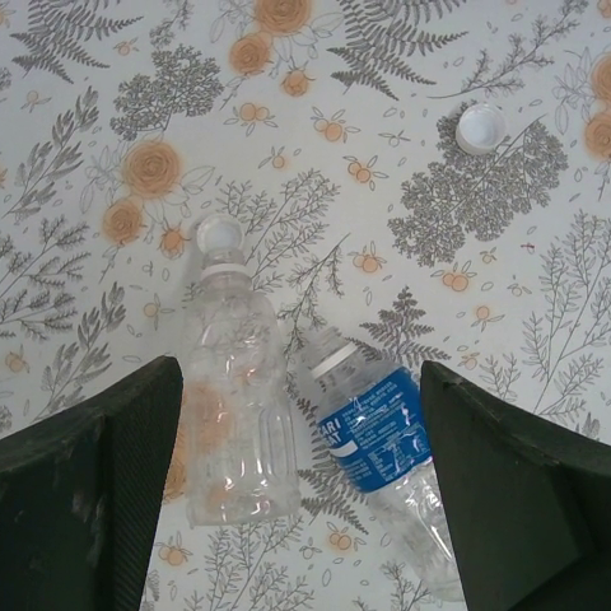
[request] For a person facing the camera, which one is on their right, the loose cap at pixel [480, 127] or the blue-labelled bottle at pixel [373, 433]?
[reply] The blue-labelled bottle.
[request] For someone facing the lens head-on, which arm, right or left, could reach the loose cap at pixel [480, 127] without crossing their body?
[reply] Left.
